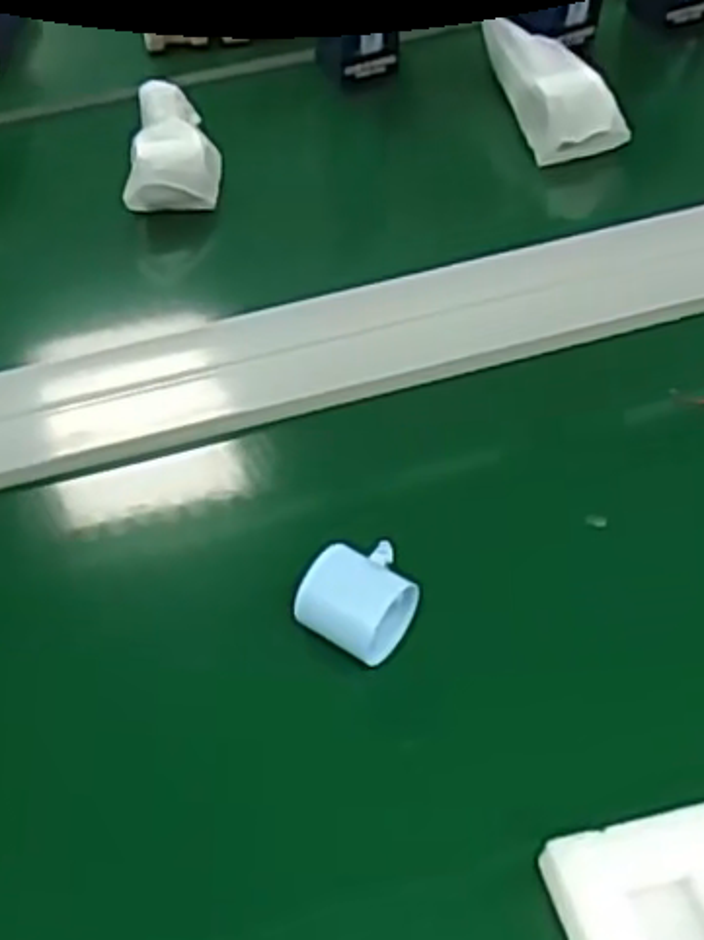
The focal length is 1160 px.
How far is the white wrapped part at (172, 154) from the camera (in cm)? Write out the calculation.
Endpoints: (170, 82), (170, 212)
Real size ≈ 11.5 cm
Size in the image = 212 − 82 = 130 px
Distance = focal length × real size ÷ size in the image = 1160 × 11.5 ÷ 130 = 102.6 cm
